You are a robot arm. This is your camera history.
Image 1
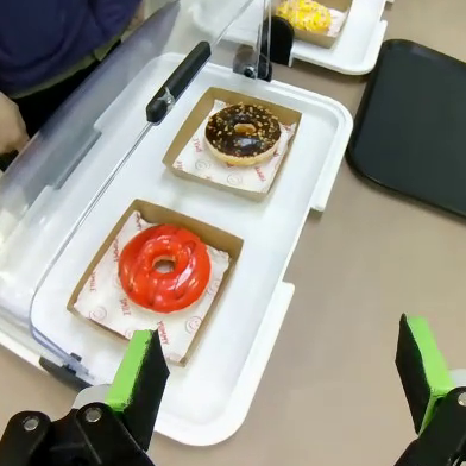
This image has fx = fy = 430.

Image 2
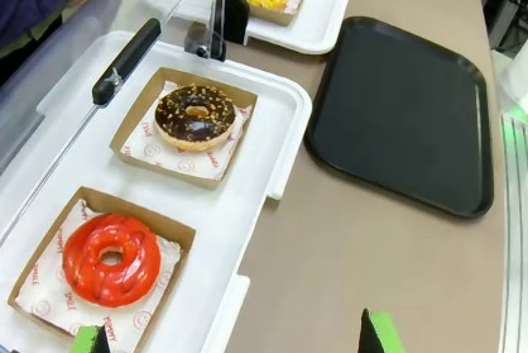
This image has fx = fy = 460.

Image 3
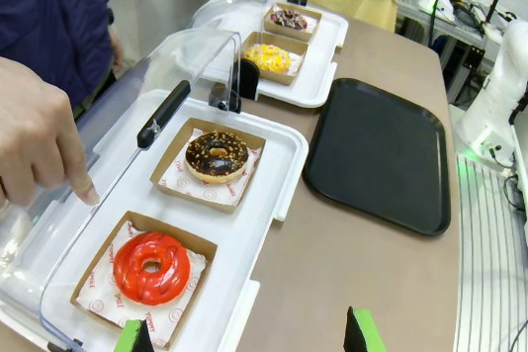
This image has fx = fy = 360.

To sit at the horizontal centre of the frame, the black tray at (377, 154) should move left.
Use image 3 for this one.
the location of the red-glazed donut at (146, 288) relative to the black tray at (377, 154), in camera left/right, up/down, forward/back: 0.362 m left, 0.190 m down and 0.198 m back
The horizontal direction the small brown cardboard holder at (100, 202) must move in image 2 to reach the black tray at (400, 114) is right.
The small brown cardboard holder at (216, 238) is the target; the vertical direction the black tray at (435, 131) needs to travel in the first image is down.
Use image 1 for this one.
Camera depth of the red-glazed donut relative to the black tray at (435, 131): closer.
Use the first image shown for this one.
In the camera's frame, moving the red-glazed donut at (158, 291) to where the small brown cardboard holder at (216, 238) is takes 0.052 m right, 0.047 m up and 0.048 m forward.
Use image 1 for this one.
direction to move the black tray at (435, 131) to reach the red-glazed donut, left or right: left
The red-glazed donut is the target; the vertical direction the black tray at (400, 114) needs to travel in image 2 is down.
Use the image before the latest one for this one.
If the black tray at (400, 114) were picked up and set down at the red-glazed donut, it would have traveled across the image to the left.
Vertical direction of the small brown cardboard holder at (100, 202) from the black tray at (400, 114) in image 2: down
